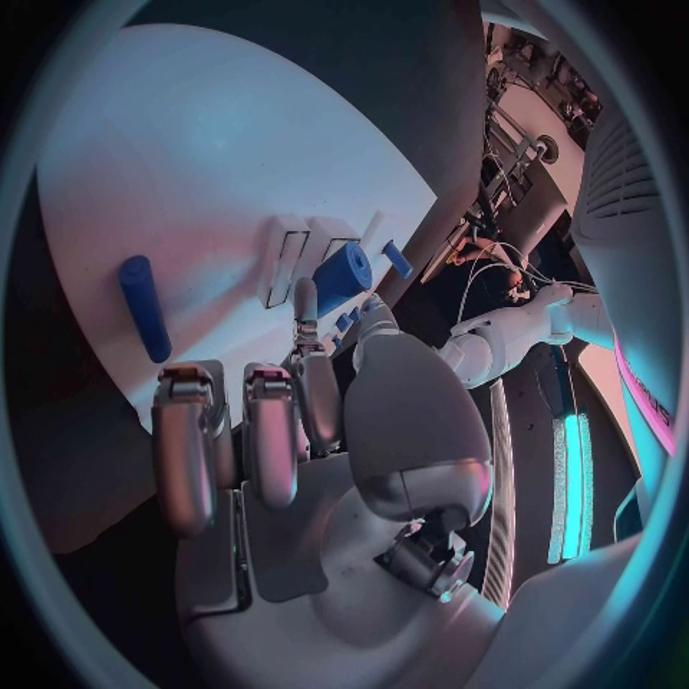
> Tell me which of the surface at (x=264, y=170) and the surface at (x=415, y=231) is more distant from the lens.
surface at (x=415, y=231)
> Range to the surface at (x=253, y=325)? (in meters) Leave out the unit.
0.158
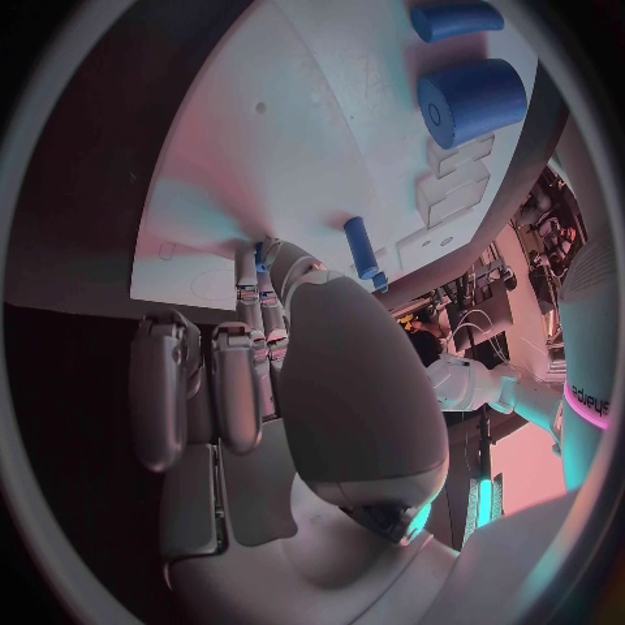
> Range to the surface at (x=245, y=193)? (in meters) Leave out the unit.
0.091
